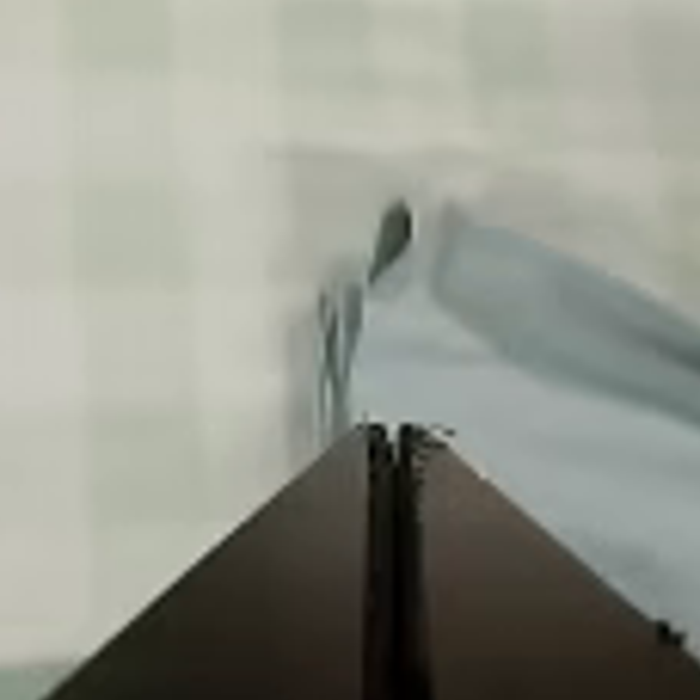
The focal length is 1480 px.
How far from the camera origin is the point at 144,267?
49.2 cm

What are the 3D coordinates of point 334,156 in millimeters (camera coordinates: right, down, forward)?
(-6, -69, 527)

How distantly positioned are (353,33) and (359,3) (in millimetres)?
13

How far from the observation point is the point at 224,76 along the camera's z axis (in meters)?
0.517

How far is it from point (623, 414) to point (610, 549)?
0.166 feet

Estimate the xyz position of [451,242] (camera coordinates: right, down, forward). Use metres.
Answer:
(0.037, -0.039, 0.537)

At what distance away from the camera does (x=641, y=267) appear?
565mm

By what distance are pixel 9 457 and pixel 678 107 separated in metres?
0.299

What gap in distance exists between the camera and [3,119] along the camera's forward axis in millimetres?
485

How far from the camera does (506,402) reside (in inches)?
20.86

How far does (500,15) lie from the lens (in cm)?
56.7

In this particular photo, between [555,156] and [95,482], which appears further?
[555,156]

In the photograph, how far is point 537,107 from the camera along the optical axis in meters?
0.563

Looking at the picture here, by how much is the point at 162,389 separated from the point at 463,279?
12.0cm

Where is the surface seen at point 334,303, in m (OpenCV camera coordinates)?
(-0.005, -0.016, 0.514)

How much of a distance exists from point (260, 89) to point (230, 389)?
11.0 centimetres

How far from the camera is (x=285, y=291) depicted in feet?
1.668

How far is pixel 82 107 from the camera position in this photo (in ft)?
1.627

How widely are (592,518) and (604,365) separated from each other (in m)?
0.058
